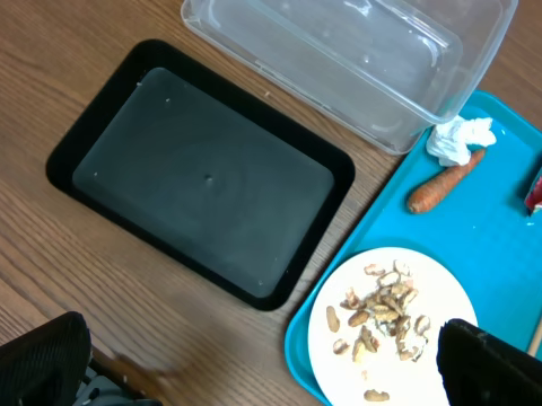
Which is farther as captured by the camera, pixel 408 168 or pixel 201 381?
pixel 408 168

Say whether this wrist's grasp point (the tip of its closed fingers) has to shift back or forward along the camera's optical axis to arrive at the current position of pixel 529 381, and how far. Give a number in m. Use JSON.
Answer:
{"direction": "back", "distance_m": 0.030}

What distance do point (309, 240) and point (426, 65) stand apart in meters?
0.272

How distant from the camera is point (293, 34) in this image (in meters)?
0.339

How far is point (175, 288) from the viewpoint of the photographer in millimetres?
375

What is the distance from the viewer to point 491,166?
45.2 centimetres

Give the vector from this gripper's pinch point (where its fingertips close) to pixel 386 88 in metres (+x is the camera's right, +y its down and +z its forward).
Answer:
(0.109, -0.139, 0.242)

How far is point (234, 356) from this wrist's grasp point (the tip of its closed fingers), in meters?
0.305

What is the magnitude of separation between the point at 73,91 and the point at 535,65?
22.87 inches

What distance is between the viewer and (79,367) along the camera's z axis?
90 millimetres

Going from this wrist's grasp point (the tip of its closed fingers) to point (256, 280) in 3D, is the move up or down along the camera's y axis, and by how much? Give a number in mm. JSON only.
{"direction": "down", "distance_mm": 48}

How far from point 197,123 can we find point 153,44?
0.095 meters

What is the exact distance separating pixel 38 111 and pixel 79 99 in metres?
0.043

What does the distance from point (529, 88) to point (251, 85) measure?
367 mm

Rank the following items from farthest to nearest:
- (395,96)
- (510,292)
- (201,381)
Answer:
(510,292) > (201,381) > (395,96)

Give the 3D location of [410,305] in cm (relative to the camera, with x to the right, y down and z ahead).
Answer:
(14.9, 10.9, 39.4)

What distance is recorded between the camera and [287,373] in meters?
0.376

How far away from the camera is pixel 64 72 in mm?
396

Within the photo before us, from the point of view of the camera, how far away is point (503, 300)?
42.4 centimetres

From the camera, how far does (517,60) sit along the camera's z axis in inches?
19.29

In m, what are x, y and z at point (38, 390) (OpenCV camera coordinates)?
(-0.050, 0.040, 0.077)

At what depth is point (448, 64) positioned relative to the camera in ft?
1.490

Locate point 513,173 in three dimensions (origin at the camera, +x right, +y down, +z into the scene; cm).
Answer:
(29.9, -3.7, 45.5)

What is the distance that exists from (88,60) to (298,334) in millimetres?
377

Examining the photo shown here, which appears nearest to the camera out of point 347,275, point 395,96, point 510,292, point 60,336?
point 60,336

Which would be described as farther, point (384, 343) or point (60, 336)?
point (384, 343)

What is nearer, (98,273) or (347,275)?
(98,273)
